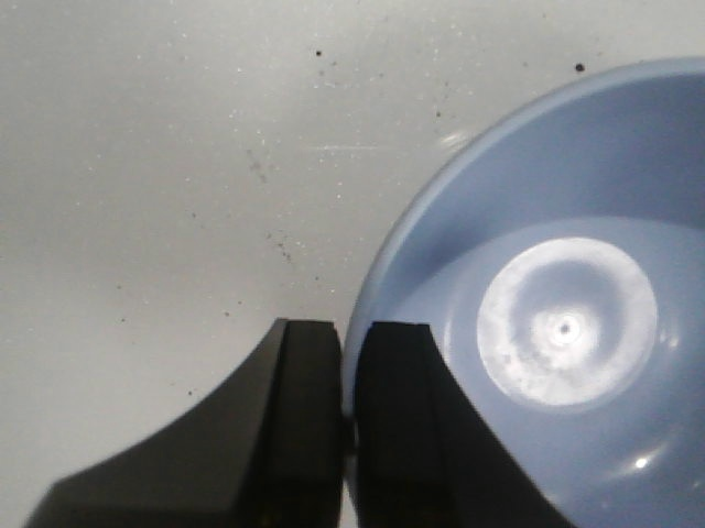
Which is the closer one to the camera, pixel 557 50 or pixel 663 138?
pixel 663 138

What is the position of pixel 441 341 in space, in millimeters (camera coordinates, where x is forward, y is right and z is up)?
(159, 26, -30)

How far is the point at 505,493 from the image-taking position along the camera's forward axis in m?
0.07

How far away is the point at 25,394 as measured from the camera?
0.17 m

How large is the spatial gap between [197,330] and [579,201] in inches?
4.72

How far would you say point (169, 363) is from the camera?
0.567 ft

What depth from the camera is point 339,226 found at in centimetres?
16.6

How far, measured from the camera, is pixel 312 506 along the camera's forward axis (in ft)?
0.24

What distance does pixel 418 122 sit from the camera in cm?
16.2

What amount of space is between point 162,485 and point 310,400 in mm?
30

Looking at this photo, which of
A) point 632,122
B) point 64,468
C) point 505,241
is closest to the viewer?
point 632,122

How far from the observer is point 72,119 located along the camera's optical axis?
0.17 meters

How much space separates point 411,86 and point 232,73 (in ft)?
0.17

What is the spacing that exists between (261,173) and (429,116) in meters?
0.05

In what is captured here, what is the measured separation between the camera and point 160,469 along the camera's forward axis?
0.217ft

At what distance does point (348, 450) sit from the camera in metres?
0.10

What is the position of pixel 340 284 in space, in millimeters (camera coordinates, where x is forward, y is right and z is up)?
(168, -4, -14)

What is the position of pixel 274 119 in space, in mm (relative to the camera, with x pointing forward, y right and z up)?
(163, -24, 36)

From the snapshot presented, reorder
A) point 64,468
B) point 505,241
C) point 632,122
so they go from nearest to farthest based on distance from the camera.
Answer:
point 632,122 → point 505,241 → point 64,468

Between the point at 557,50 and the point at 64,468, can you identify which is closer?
the point at 557,50

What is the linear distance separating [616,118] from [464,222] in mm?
41
